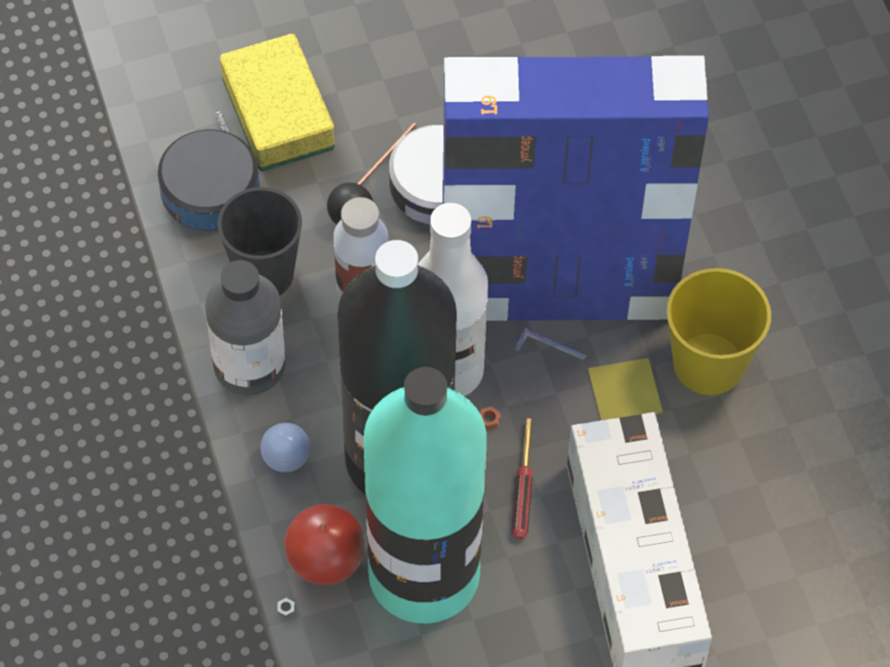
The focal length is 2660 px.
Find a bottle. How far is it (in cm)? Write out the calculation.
Location: (425, 498)
Opposite edges: (366, 495), (483, 495)
Size in the image = 483 - 366 = 117 px
Real size ≈ 8.5 cm
Distance from the camera = focal length × real size / size in the image = 2660 × 8.5 / 117 = 193.2 cm
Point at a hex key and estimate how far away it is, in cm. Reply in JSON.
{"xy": [546, 341], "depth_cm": 220.8}
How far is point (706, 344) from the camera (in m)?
2.209
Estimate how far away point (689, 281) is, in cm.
214.8
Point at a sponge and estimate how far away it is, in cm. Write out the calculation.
Location: (277, 102)
Opposite edges: (254, 44), (301, 159)
Size in the image = √((301 - 254)² + (159 - 44)²) = 124 px
Real size ≈ 11.2 cm
Distance from the camera = focal length × real size / size in the image = 2660 × 11.2 / 124 = 240.3 cm
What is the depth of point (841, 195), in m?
2.287
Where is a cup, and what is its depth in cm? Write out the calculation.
Location: (262, 232)
Opposite edges: (224, 204), (296, 254)
Size in the image = √((296 - 224)² + (254 - 204)²) = 88 px
Real size ≈ 7.3 cm
Distance from the camera = focal length × real size / size in the image = 2660 × 7.3 / 88 = 220.7 cm
